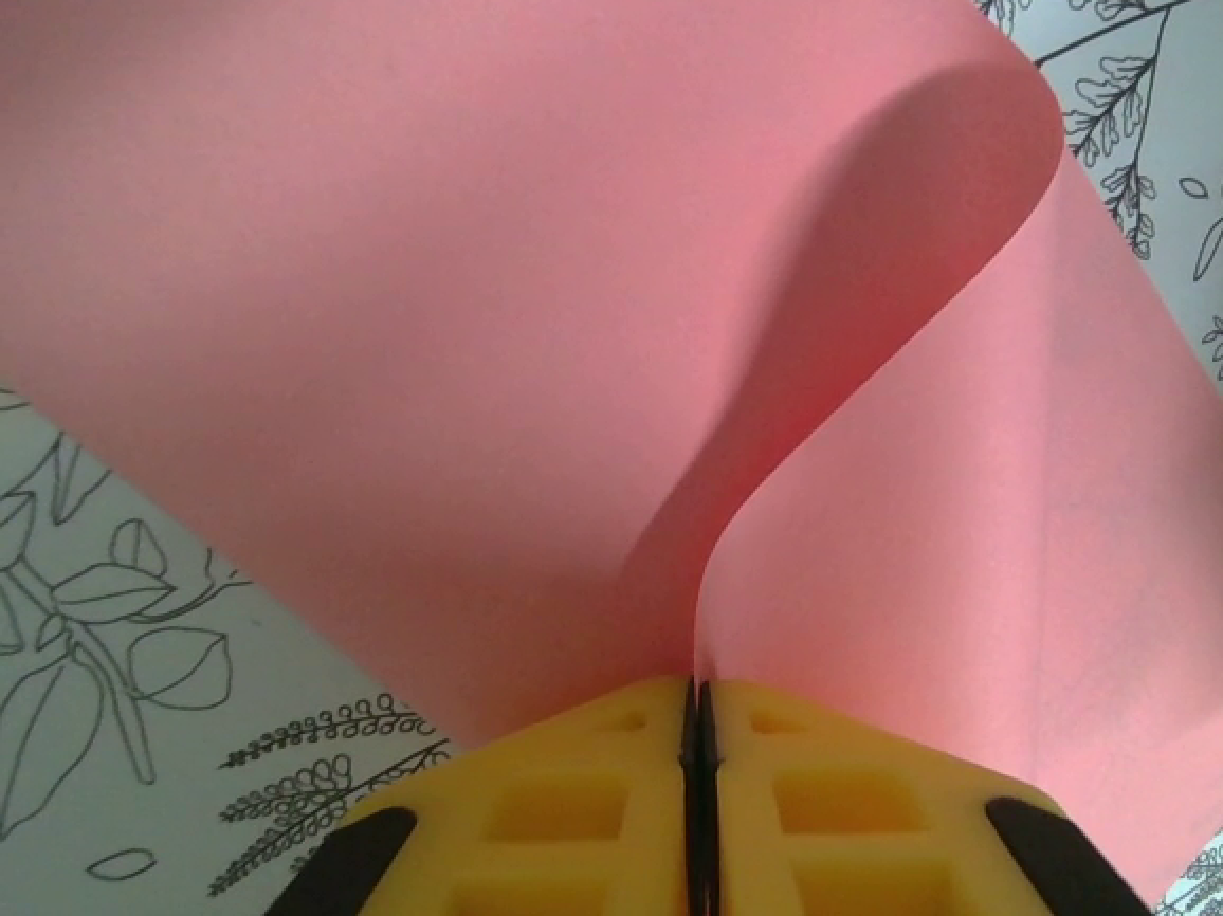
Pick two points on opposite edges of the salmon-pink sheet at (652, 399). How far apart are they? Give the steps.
True span: about 13.7 cm
Opposite edges: (32, 399), (1215, 399)
Apparent span = 1215 - 32 = 1183 px
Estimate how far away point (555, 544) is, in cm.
8.8
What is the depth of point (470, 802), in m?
0.064
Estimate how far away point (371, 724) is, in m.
0.085
